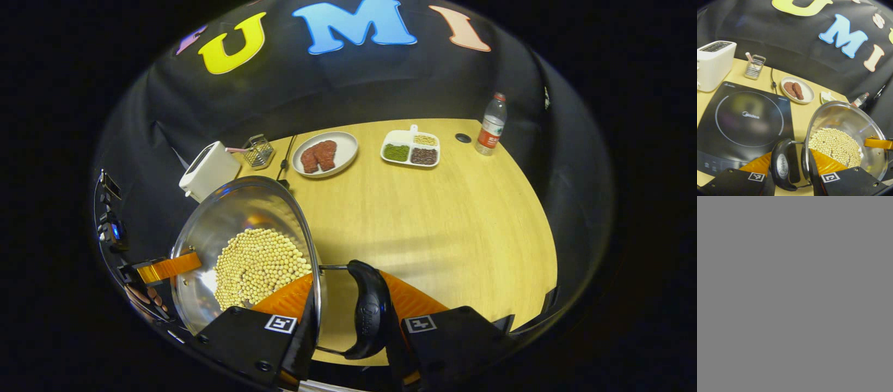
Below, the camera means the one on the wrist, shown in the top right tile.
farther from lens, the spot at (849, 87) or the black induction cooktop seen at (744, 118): the spot at (849, 87)
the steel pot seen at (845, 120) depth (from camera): 254 mm
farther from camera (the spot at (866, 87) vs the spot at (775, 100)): the spot at (866, 87)
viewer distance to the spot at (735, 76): 433 mm
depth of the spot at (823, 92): 716 mm
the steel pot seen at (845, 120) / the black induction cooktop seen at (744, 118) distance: 289 mm
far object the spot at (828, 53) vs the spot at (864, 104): the spot at (864, 104)
